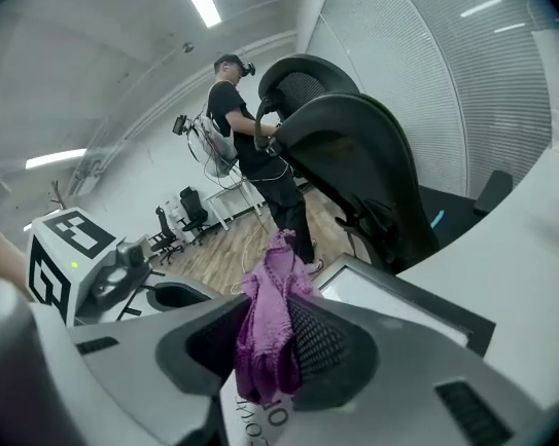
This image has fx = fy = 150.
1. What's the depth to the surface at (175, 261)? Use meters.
2.851 meters
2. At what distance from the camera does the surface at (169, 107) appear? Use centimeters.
242.8 centimeters
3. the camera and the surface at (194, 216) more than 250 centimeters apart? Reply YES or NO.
YES
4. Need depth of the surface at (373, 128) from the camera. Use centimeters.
13.3 centimeters
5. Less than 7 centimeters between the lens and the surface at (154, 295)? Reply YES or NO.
NO
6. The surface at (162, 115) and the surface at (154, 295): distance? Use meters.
4.257 meters
